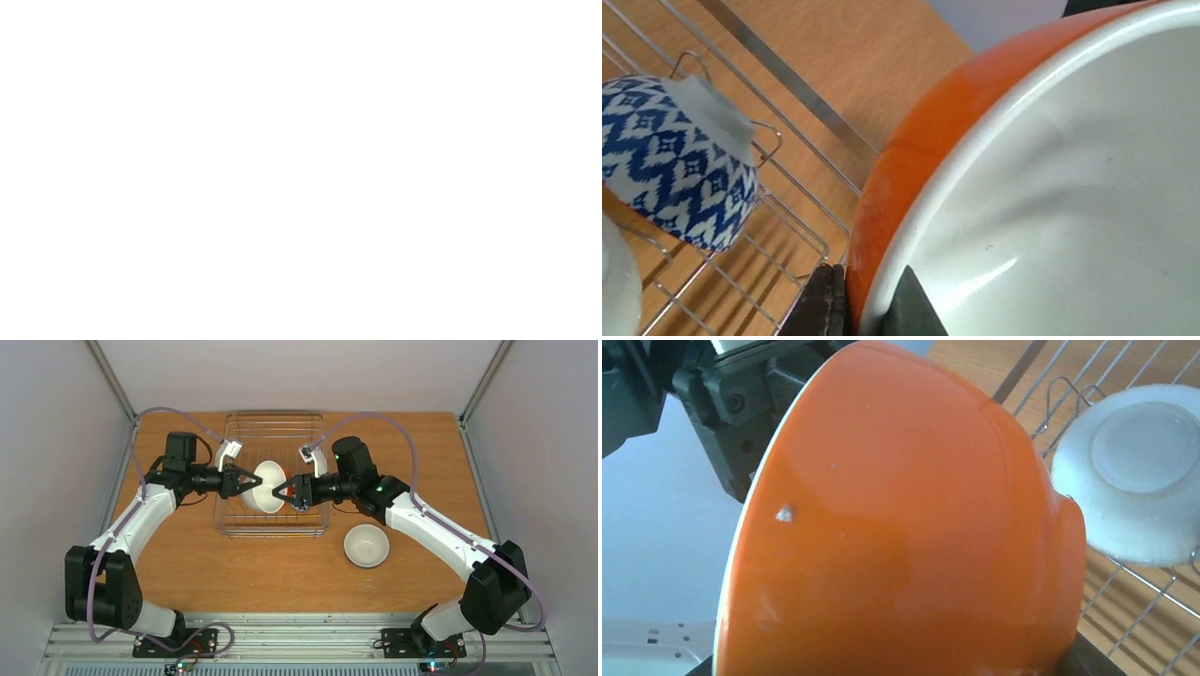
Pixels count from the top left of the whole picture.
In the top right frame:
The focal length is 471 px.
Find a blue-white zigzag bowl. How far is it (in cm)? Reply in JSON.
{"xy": [662, 161], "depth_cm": 21.3}
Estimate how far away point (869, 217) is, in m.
0.086
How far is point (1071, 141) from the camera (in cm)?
12.5
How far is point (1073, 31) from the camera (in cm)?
7.4
